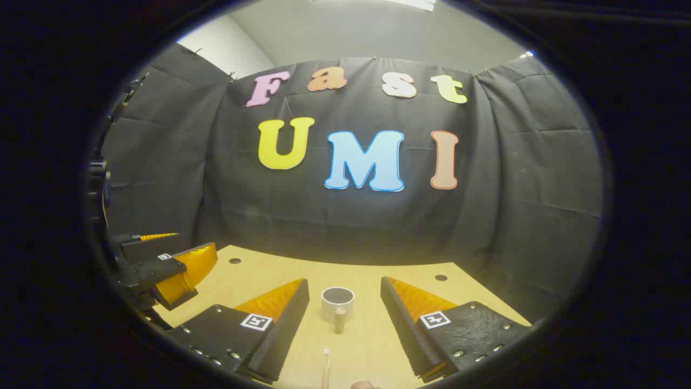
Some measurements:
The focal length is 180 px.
**Question:** Let me know whether the spot at column 248, row 225 is farther from the camera than 60 centimeters. Answer yes or no.
**Answer:** yes

**Question:** Let me know whether the spot at column 398, row 161 is farther from the camera than 35 centimeters. Answer yes or no.
**Answer:** yes

**Question:** Let me know whether the spot at column 265, row 178 is farther from the camera than 120 centimeters. Answer yes or no.
**Answer:** no

**Question:** Let me know whether the spot at column 341, row 174 is farther from the camera than 40 centimeters. Answer yes or no.
**Answer:** yes

**Question:** Let me know whether the spot at column 327, row 142 is farther from the camera than 100 centimeters. Answer yes or no.
**Answer:** no

**Question:** Let me know whether the spot at column 259, row 218 is farther from the camera than 30 centimeters. Answer yes or no.
**Answer:** yes

**Question:** Distance of the spot at column 275, row 123 from the lens? Reply in plain English.
**Answer:** I'd estimate 77.5 centimeters.

